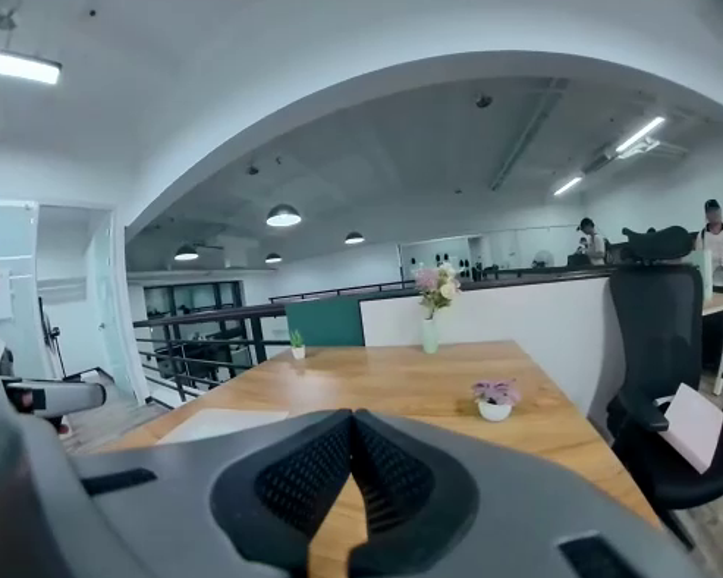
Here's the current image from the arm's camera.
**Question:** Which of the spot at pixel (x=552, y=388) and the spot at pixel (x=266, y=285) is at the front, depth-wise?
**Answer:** The spot at pixel (x=552, y=388)

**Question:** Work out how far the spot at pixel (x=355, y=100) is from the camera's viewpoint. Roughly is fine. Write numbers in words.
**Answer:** One hundred nine centimetres

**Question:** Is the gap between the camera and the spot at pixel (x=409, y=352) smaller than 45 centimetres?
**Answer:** No

